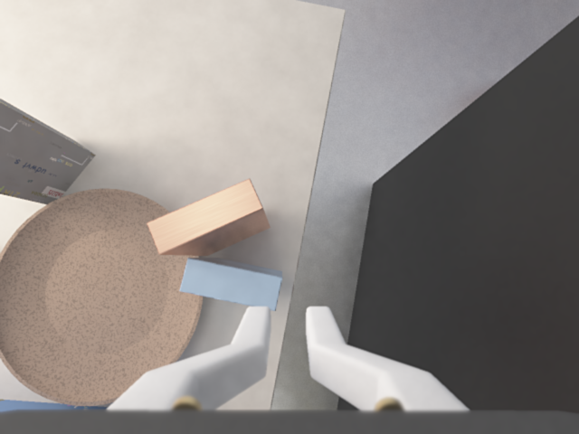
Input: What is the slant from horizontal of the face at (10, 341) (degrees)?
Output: 32 degrees
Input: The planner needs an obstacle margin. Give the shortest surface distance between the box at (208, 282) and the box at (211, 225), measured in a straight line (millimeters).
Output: 8 millimeters
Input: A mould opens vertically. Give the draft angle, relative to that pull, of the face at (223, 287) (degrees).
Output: 90 degrees
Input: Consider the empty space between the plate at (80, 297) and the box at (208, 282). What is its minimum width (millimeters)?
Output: 7 millimeters
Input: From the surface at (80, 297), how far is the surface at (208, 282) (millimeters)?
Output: 239 millimeters
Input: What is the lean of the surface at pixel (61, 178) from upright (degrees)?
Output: 0 degrees
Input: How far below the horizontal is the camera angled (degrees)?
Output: 82 degrees
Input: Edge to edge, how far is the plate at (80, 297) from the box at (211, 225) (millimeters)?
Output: 4 millimeters
